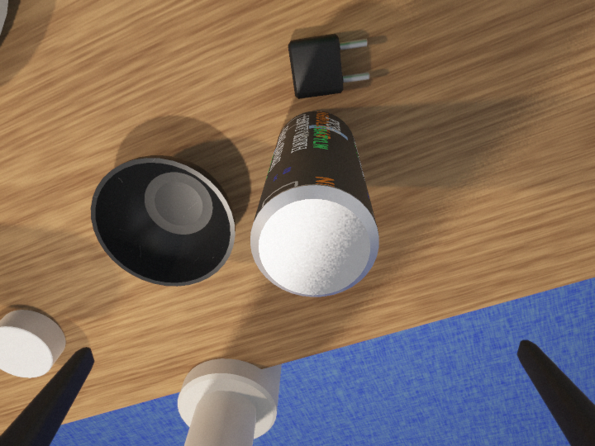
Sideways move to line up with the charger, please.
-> right 1.2 centimetres
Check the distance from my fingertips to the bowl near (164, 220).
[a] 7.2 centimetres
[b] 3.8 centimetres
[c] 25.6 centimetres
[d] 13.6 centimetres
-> c
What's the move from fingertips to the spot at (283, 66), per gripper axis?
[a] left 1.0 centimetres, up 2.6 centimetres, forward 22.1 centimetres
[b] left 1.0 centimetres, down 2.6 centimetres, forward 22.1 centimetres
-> a
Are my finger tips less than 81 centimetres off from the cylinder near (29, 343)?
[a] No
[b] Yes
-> b
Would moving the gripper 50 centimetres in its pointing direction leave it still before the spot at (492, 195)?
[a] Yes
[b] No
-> b
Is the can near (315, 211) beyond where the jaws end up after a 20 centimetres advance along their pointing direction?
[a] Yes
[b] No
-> b
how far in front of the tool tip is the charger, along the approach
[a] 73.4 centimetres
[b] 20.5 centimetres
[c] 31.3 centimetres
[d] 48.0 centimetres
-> b
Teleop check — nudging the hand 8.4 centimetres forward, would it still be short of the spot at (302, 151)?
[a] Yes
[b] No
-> a
